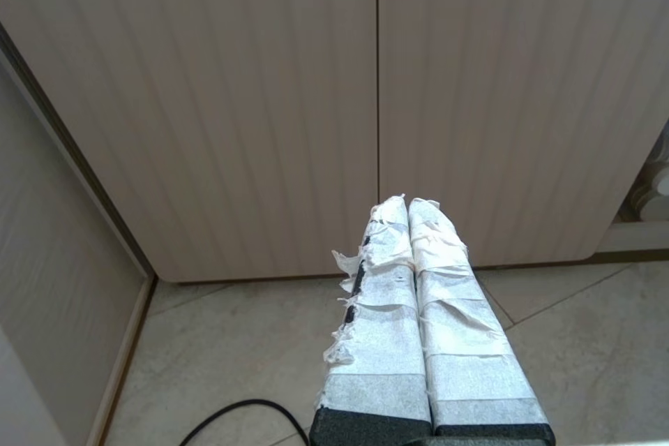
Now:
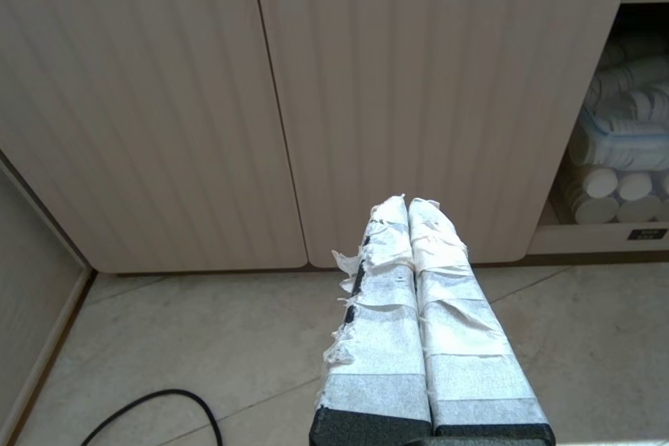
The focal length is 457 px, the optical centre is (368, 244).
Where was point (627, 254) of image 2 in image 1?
out of view
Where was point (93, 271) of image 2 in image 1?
[155, 281]
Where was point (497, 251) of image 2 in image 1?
[567, 250]
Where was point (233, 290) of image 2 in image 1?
[299, 296]
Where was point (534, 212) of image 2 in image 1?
[610, 210]
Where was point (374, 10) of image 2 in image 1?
[491, 11]
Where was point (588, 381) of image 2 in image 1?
[668, 377]
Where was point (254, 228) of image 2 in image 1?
[329, 233]
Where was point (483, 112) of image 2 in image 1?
[578, 112]
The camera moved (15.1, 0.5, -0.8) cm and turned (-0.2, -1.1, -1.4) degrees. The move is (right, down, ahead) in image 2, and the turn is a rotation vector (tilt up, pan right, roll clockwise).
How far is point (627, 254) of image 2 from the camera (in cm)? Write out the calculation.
In image 1: out of view, so can't triangulate
Depth ≈ 95.6 cm
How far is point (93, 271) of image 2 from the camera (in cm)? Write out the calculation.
In image 1: (155, 281)
Lens distortion: small
With the camera's turn undone = (155, 281) rotated by (0.2, 1.1, 1.4) degrees = (165, 274)
Shift in x = 165 - 93 = 72 px
Pixels from centre = 165 - 368 = -203 px
Depth = (focal length · move right - pixels from centre · move ahead) / shift = (457 · 15.1 - (-203) · (-0.8)) / 72 = (6900.7 - 162.4) / 72 = 6738.3 / 72 = 93.6 cm
